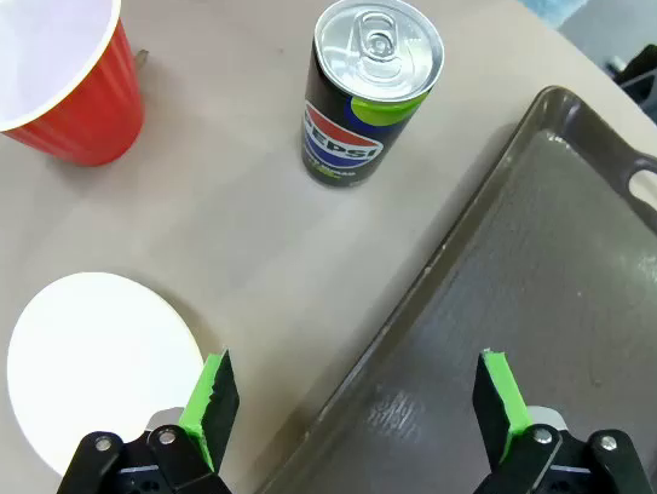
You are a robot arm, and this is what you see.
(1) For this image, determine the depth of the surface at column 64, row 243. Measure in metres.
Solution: 0.243
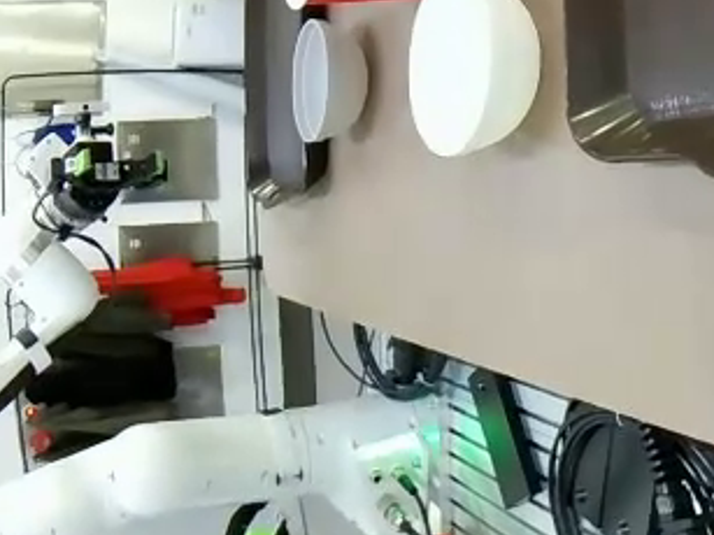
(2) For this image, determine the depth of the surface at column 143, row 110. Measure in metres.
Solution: 4.091
